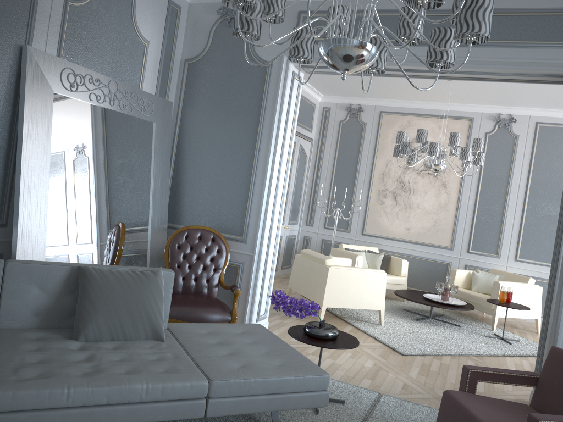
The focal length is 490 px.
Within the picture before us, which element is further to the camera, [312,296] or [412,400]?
[312,296]

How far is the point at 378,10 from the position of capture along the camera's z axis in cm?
353

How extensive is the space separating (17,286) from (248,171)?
6.50 ft

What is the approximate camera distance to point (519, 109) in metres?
6.42

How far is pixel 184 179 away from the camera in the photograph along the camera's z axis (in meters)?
4.10

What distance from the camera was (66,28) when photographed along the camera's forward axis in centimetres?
304

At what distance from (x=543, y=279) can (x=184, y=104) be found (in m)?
5.04

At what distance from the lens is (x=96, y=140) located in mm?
3284

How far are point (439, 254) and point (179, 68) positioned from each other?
174 inches

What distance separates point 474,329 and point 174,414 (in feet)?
13.9

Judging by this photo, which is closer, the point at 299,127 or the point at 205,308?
the point at 205,308

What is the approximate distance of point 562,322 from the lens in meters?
3.00

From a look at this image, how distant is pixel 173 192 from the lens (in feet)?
13.6

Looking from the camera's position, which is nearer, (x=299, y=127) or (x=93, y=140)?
(x=93, y=140)

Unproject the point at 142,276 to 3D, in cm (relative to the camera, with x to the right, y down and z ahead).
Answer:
(-69, 37, 243)

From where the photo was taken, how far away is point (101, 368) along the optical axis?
1937mm

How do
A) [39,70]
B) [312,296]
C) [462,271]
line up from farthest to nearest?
[462,271] > [312,296] > [39,70]

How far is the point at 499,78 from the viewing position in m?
3.41

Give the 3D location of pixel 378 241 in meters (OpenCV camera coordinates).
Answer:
(1.41, 0.57, 7.09)

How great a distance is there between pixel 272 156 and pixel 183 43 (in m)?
1.30

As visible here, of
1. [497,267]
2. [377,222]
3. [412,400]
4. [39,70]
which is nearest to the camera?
[39,70]

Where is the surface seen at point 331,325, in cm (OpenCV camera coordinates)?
(29, 72, 285)

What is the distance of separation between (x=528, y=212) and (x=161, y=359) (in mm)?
5668
